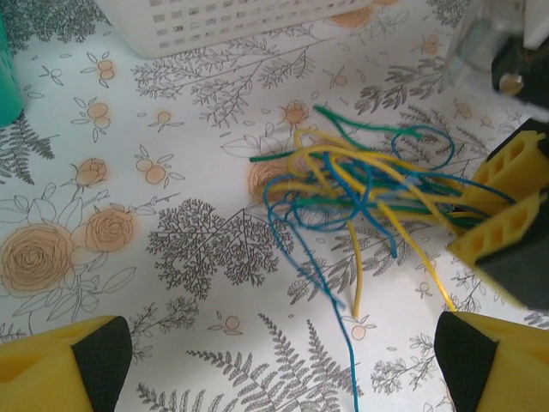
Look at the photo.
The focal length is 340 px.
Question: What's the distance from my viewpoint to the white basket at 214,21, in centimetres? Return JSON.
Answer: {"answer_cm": 21.3}

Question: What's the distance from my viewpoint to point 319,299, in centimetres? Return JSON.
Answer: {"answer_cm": 19.8}

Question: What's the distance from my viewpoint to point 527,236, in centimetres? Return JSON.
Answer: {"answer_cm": 12.3}

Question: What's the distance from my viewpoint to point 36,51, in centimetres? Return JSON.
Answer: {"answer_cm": 22.8}

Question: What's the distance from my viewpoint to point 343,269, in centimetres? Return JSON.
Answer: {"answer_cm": 20.5}

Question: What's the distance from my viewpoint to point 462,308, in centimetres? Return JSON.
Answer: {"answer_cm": 20.6}

